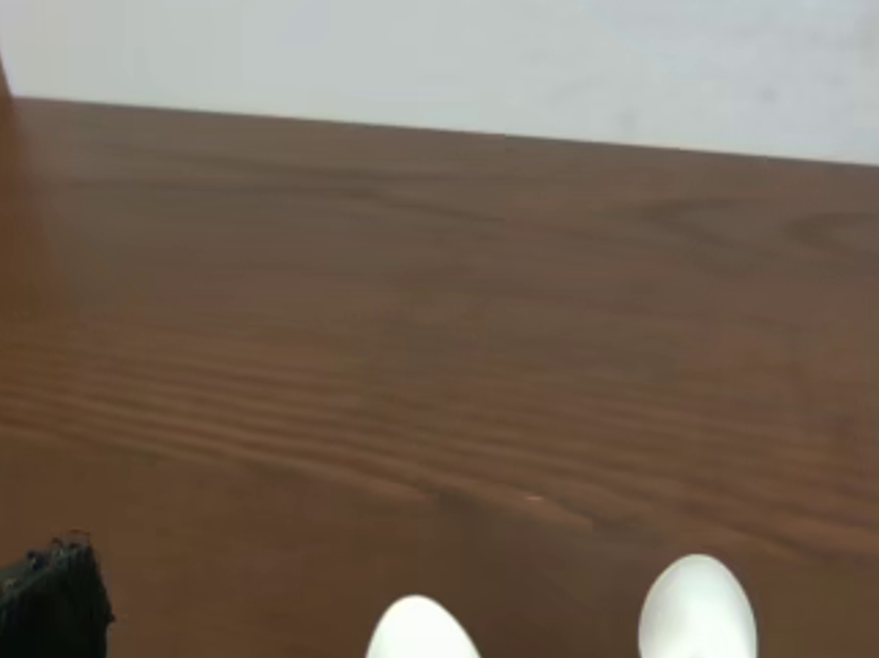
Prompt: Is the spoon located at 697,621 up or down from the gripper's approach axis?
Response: down

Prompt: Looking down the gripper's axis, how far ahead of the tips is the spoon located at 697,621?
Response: 5.3 in

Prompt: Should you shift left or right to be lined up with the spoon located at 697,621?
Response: right

